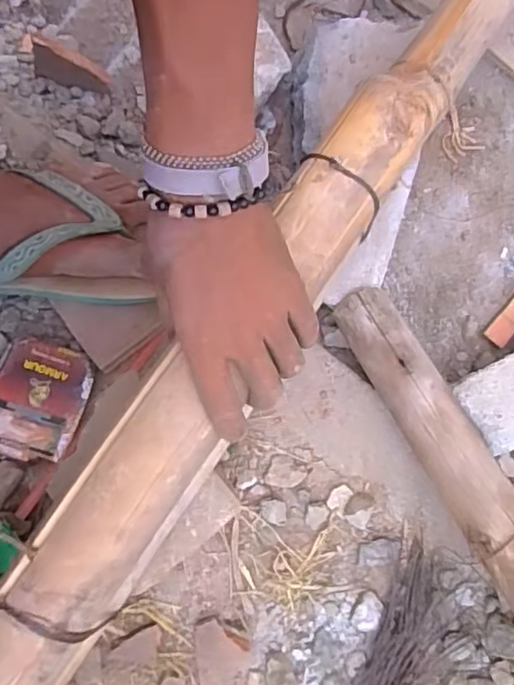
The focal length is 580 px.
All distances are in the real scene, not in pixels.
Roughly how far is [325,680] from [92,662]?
190 mm

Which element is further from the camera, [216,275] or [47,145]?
[47,145]

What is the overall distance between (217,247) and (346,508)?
0.911ft

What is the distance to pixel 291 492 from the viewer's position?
1.649ft

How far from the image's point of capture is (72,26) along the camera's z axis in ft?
2.07

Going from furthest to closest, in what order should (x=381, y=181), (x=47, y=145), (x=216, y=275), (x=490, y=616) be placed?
1. (x=47, y=145)
2. (x=490, y=616)
3. (x=381, y=181)
4. (x=216, y=275)

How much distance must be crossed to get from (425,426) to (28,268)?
1.123 ft

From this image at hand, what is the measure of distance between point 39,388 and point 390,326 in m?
0.30

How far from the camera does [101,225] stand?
1.565ft

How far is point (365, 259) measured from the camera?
0.51 m

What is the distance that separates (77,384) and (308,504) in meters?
0.22

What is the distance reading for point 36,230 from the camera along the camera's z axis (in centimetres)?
46.7

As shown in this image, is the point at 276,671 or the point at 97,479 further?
the point at 276,671

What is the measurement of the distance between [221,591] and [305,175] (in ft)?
1.14

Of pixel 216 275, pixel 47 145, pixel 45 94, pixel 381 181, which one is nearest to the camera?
pixel 216 275

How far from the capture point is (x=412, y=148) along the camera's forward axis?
1.241ft

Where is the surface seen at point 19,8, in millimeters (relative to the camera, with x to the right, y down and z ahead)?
(-250, -356, 636)

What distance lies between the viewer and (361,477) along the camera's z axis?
0.50 m

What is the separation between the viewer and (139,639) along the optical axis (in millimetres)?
489

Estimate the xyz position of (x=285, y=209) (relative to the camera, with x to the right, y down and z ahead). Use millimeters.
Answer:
(19, -83, 359)

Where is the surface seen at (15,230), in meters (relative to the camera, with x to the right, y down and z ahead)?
(-0.184, -0.087, 0.465)

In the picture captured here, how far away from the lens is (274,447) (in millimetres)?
510

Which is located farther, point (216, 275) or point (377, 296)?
point (377, 296)
